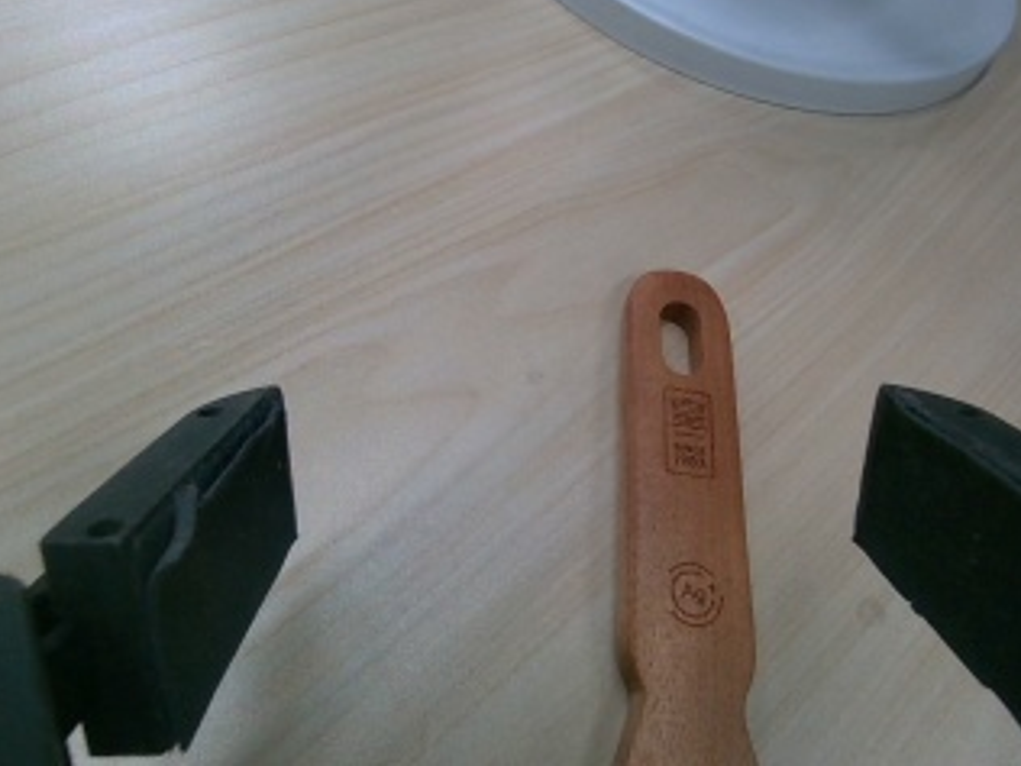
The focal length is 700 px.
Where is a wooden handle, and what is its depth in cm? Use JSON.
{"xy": [686, 635], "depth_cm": 12.8}
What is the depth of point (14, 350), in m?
0.14
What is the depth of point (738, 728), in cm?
12.2
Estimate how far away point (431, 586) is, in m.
0.13
